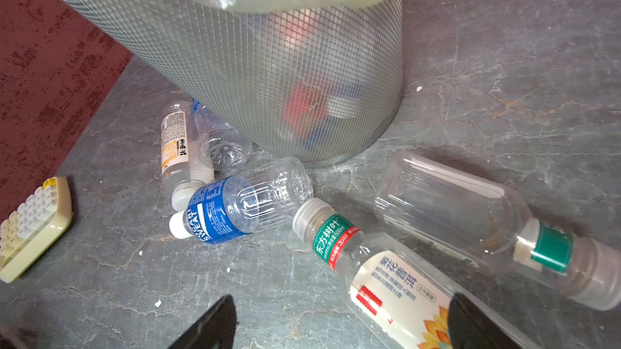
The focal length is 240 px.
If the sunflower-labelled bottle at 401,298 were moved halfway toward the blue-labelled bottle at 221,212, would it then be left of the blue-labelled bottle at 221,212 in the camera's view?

No.

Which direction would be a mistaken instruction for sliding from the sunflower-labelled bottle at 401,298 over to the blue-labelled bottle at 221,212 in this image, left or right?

Right.

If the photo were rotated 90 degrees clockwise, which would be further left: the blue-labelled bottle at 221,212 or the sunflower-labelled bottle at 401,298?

The sunflower-labelled bottle.

